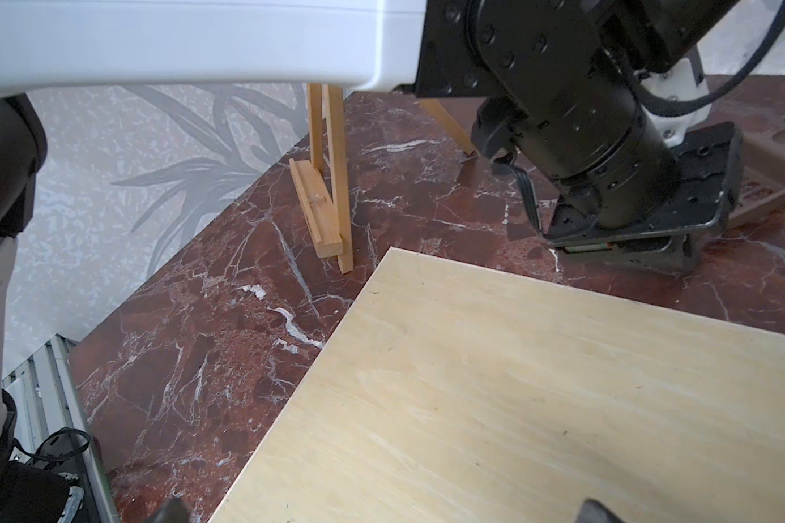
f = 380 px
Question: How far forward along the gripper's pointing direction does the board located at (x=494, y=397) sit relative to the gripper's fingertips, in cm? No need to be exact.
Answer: 17

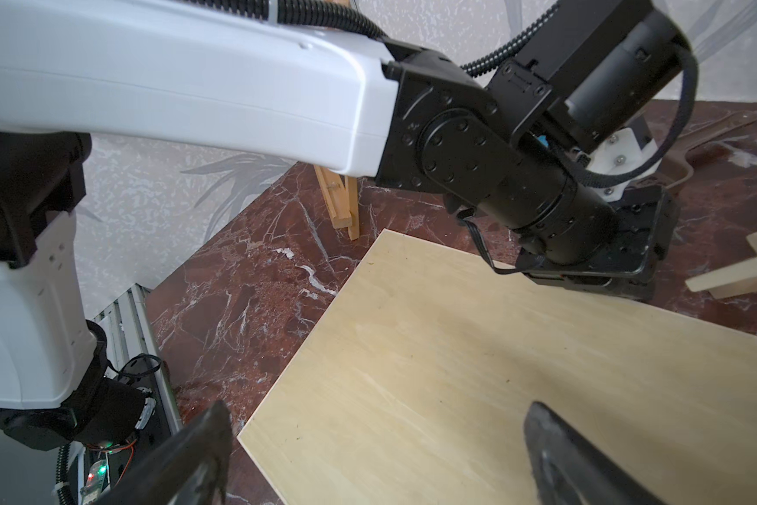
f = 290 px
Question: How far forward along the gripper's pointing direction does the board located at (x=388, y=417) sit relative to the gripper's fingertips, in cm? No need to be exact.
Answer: 12

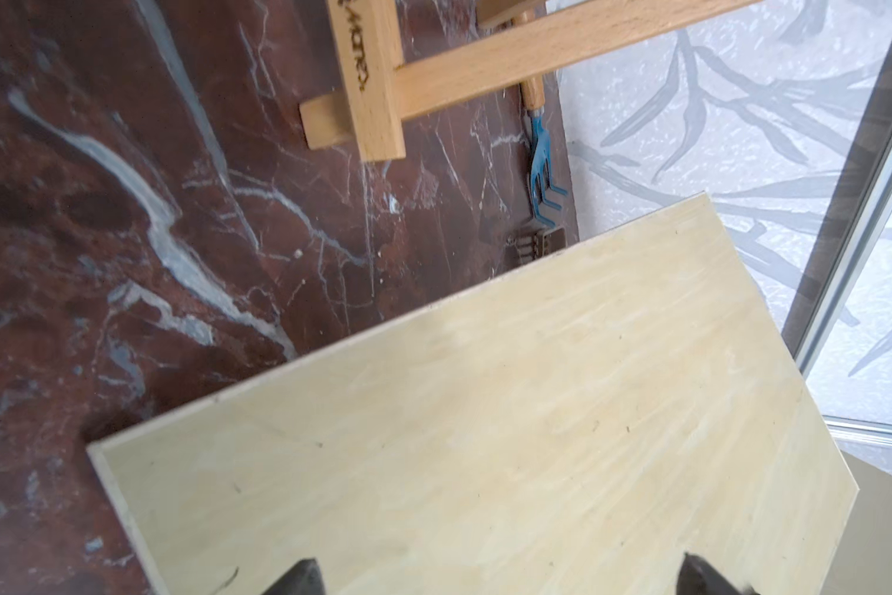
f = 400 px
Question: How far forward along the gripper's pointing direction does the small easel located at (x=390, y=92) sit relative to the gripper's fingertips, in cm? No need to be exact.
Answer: 13

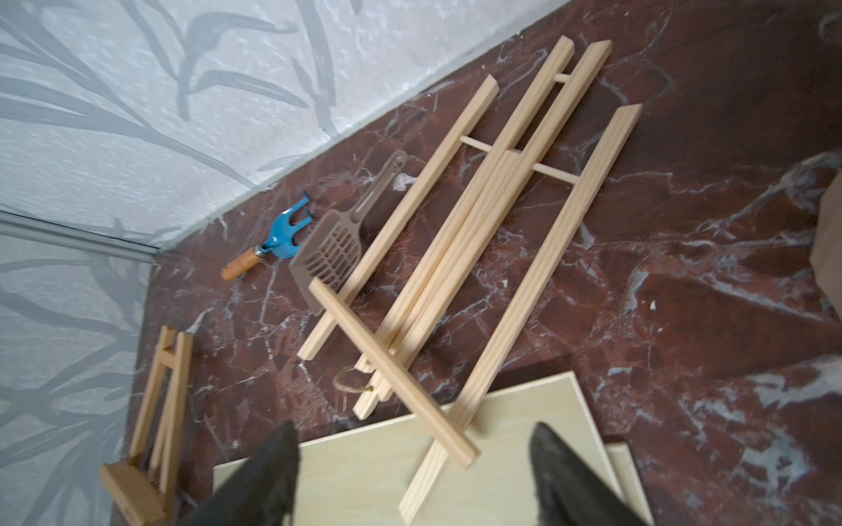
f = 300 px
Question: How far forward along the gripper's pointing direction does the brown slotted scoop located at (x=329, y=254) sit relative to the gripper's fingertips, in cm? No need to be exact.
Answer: 28

